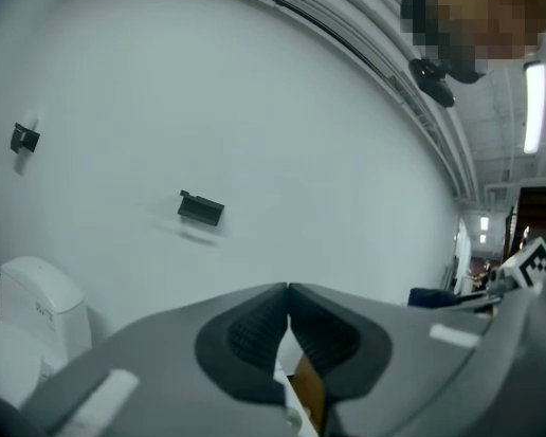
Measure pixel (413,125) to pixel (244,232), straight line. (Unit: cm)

About 202.7 cm

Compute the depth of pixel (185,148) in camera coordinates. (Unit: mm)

About 614 mm

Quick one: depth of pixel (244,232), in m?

About 0.735 m

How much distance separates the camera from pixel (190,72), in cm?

About 55.9 cm

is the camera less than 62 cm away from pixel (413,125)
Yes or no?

No

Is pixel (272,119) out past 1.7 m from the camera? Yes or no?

No

